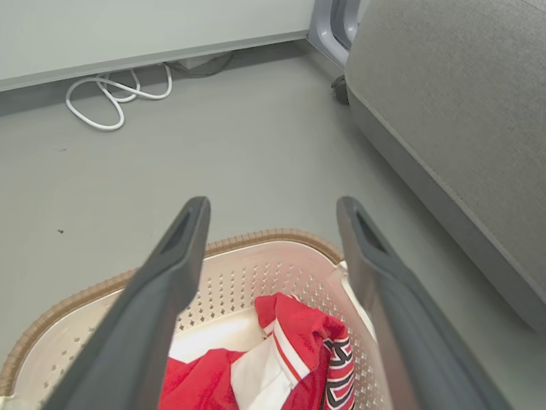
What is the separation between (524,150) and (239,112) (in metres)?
0.48

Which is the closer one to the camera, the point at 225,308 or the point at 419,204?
the point at 225,308

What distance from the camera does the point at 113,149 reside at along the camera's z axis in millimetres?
572

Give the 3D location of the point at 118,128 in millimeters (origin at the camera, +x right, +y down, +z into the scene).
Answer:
(-274, -137, 601)

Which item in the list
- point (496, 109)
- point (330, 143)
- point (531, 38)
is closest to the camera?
point (531, 38)

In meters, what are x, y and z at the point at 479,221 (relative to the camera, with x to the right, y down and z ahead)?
(0.254, 0.021, 0.403)

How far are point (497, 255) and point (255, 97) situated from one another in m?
0.51

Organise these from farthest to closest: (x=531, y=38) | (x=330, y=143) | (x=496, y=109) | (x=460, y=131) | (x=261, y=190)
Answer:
1. (x=330, y=143)
2. (x=261, y=190)
3. (x=460, y=131)
4. (x=496, y=109)
5. (x=531, y=38)

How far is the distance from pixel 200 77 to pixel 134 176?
29.2cm

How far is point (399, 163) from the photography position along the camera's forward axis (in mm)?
518

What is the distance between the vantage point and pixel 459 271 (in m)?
0.51

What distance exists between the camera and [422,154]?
0.45m

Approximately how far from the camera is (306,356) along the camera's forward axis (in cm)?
27.1

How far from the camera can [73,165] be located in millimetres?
544

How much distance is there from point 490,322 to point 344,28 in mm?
651

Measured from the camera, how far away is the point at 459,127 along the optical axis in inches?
15.26

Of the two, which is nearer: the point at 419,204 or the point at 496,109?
the point at 496,109

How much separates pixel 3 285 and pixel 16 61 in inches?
13.57

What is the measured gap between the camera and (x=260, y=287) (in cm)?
38.8

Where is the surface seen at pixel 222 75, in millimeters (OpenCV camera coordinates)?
(-110, -285, 727)

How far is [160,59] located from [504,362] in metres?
0.73

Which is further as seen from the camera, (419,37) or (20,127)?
(20,127)

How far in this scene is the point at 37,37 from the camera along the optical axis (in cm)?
50.4
